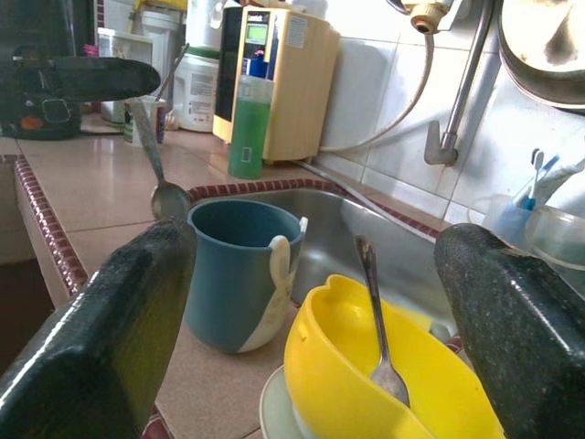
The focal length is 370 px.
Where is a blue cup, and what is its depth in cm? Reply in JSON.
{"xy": [228, 320], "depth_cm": 24.9}
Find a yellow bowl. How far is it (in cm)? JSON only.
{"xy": [332, 352], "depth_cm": 15.9}
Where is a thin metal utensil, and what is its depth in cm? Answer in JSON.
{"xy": [385, 375], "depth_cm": 21.0}
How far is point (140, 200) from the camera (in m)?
0.502
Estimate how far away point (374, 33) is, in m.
0.732
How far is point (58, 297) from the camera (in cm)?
35.8
